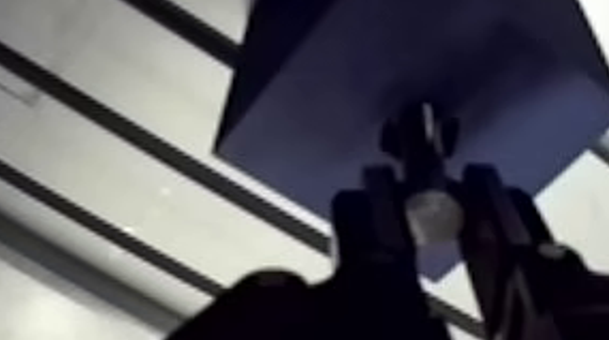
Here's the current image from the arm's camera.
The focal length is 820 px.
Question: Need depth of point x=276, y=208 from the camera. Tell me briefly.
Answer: The estimated depth of point x=276, y=208 from the camera is 31.2 centimetres.

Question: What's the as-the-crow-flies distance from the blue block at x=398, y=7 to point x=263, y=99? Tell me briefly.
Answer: The straight-line distance between the blue block at x=398, y=7 and point x=263, y=99 is 3.9 centimetres.

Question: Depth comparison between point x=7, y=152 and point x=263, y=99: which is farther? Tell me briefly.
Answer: In this photo, of point x=7, y=152 and point x=263, y=99, the more distant one is point x=7, y=152.

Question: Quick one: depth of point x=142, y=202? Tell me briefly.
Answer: From the lens, point x=142, y=202 is about 31.2 centimetres away.

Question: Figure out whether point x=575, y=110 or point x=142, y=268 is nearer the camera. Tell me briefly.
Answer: Between point x=575, y=110 and point x=142, y=268, the nearer to the camera turns out to be point x=575, y=110.

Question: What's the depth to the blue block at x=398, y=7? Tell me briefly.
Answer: The distance from the camera to the blue block at x=398, y=7 is 17.7 centimetres.

